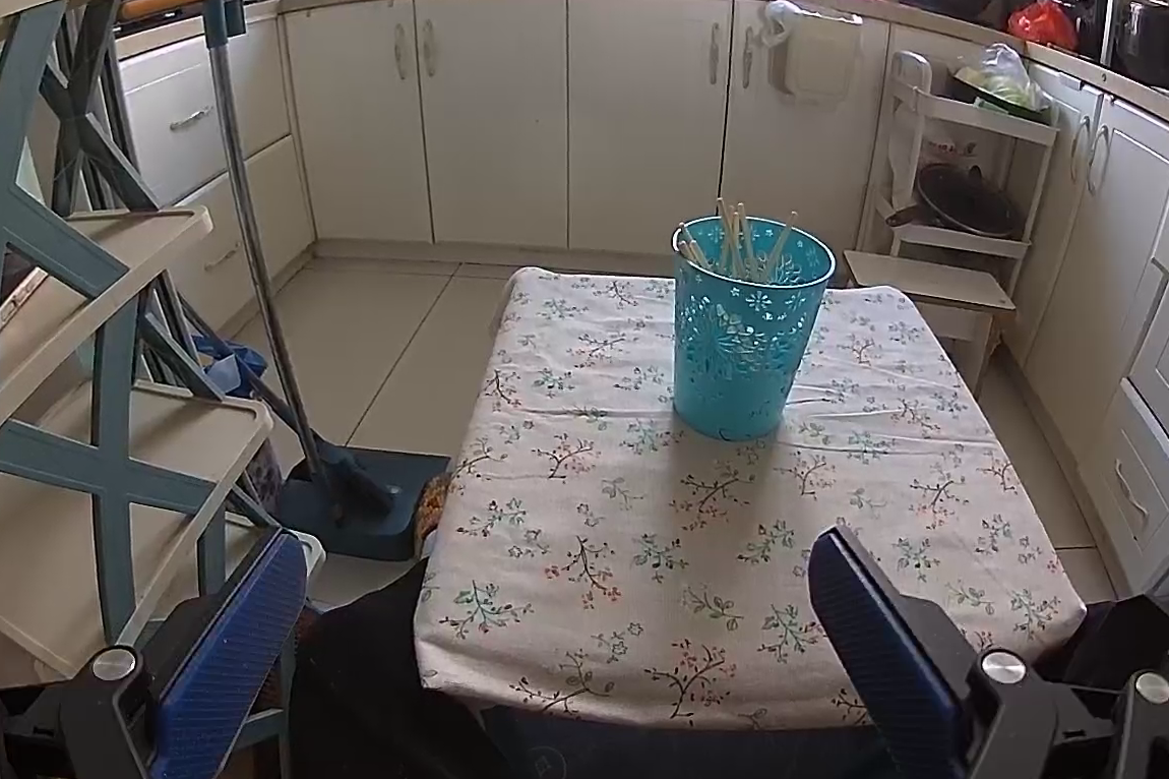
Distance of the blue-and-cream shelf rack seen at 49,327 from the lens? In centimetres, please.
24.4 cm
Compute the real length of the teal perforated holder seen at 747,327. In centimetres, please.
20.2 cm
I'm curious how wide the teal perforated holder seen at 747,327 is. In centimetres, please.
11.6 cm
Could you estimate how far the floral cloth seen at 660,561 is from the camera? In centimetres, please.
42.9 cm
